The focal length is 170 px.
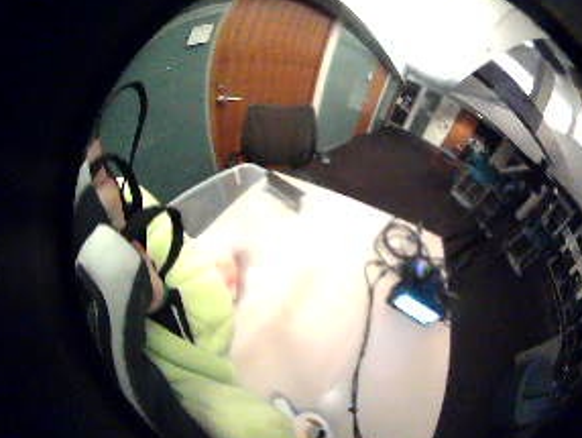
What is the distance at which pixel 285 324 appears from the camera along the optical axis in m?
0.322

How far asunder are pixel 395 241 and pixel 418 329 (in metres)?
0.279

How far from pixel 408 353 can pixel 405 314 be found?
0.346 ft

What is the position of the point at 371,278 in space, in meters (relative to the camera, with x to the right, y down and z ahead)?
(0.203, 0.158, 0.383)

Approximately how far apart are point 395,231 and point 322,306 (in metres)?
0.344

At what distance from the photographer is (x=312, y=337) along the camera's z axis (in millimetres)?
301

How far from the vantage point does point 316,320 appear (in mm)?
325

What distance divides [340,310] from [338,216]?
0.289m

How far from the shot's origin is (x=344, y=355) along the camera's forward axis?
26.6 centimetres

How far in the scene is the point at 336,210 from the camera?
0.531m

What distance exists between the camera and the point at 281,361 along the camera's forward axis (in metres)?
0.270

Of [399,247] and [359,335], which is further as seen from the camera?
[399,247]

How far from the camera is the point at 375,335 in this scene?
11.25 inches

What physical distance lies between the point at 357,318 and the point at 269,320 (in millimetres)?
199

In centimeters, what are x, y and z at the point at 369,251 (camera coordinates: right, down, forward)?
(22.0, 9.5, 43.4)

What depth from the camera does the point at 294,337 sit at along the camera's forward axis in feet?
0.996

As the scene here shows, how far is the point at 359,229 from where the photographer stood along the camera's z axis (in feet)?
1.595

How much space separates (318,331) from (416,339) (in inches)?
9.85

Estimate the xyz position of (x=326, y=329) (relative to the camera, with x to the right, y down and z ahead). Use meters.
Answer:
(0.064, 0.243, 0.311)

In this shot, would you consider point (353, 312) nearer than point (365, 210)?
Yes

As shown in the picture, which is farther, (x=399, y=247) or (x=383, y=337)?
(x=399, y=247)
